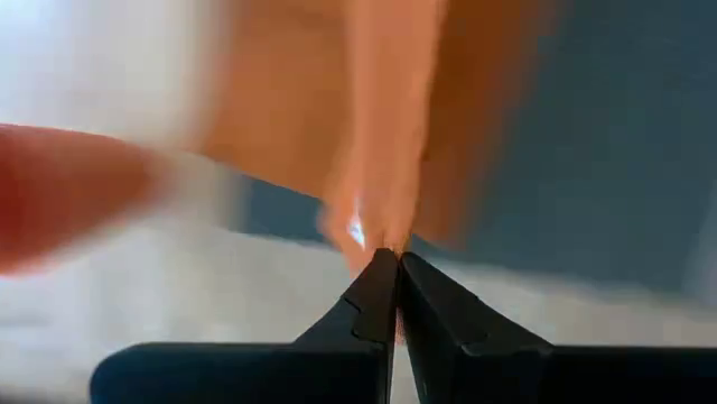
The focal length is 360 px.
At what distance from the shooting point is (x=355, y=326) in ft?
0.20

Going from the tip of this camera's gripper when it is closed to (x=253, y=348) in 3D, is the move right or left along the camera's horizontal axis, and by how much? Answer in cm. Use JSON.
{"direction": "left", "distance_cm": 2.0}

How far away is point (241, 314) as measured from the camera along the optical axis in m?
0.29

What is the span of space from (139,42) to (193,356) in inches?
10.78

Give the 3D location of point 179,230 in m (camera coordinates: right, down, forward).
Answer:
(-0.137, 0.019, 0.272)

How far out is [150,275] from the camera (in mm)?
280

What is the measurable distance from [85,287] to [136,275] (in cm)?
4.1

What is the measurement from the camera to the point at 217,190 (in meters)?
0.26

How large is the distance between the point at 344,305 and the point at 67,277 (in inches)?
11.99

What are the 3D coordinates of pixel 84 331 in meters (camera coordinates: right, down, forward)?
(-0.223, 0.101, 0.288)

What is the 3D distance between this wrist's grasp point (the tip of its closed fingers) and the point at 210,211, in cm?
20.1

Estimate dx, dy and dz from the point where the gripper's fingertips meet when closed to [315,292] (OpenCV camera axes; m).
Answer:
(-0.047, 0.050, 0.178)

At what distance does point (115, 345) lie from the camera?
28.6 cm

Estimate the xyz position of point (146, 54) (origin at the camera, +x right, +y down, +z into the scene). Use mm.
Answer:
(-144, -101, 241)

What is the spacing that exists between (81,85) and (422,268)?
0.904ft

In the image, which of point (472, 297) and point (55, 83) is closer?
point (472, 297)

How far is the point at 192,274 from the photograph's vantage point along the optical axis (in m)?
0.28

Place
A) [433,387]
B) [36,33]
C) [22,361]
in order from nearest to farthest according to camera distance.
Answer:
[433,387] < [36,33] < [22,361]

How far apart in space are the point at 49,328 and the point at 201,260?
0.447 ft

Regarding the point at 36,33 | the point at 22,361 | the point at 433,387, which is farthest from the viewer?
the point at 22,361

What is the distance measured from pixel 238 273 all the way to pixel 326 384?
0.27 m

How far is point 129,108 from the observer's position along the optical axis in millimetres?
248

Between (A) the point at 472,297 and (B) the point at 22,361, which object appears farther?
(B) the point at 22,361

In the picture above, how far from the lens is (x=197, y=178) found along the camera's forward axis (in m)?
0.26

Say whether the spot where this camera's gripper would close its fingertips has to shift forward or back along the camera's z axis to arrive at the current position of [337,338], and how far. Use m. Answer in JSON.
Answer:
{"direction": "back", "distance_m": 0.051}

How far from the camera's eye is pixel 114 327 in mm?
289
